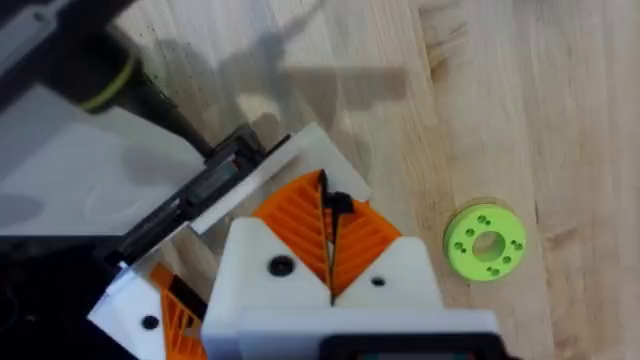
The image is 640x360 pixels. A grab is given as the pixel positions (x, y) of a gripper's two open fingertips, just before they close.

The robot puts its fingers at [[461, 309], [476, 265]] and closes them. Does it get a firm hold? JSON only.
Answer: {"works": false, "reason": "finger_hits_object"}

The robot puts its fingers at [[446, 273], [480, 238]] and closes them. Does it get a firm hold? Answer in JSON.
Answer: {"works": true}

